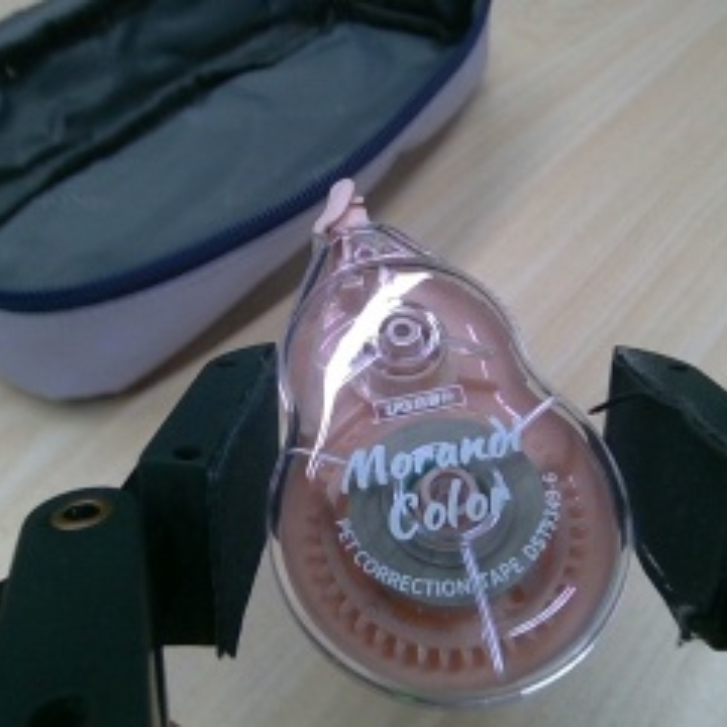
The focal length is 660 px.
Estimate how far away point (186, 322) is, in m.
0.18
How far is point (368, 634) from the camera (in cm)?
7.9
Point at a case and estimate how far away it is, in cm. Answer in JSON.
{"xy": [104, 152], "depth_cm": 24.5}
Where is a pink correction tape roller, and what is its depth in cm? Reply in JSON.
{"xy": [452, 516], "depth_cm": 7.9}
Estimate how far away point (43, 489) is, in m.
0.17
